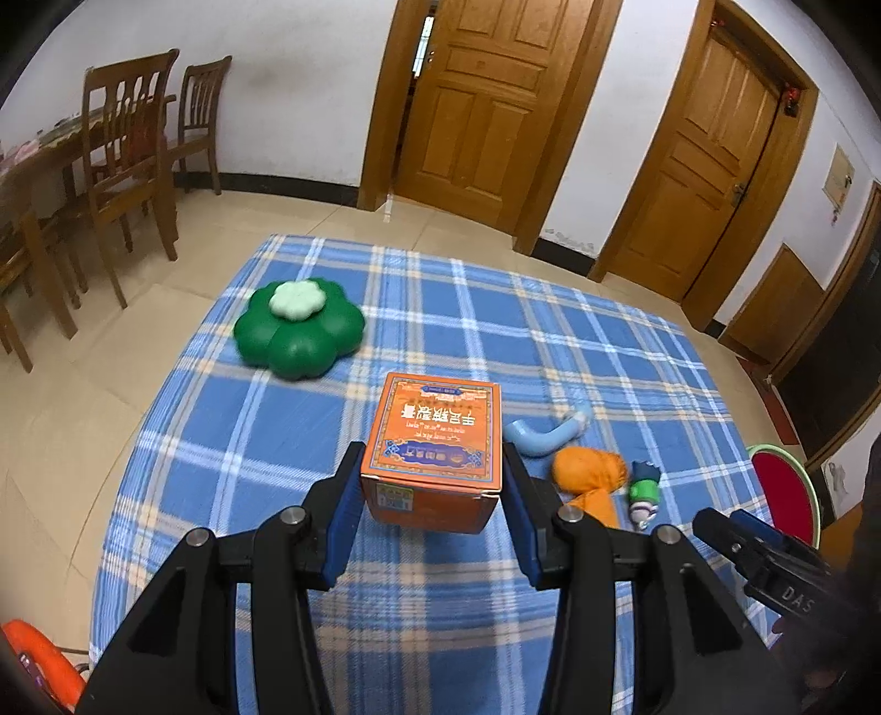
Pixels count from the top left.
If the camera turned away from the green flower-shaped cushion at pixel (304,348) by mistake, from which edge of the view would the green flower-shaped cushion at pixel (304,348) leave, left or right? Left
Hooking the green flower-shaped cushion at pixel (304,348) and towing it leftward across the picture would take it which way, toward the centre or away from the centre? Away from the centre
